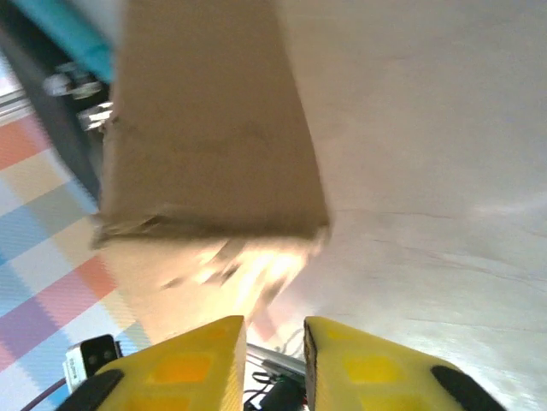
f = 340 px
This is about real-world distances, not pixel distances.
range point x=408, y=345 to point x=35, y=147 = 83.5 cm.
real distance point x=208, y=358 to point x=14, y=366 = 80.5 cm.
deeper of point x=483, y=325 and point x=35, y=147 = Point x=35, y=147.
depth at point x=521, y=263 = 15.4 cm.
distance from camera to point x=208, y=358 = 6.9 cm.
